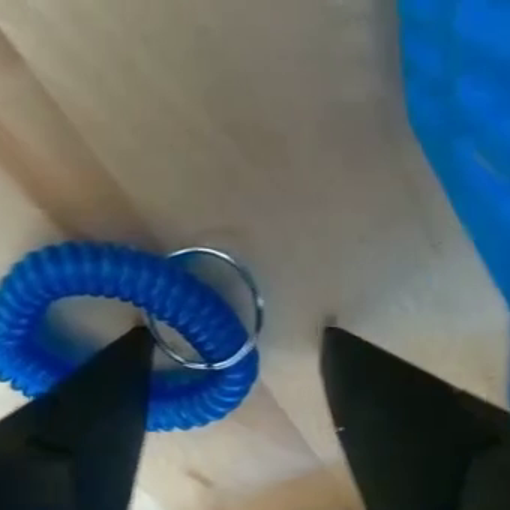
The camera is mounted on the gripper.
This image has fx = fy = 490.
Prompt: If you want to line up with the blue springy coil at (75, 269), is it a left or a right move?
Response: left

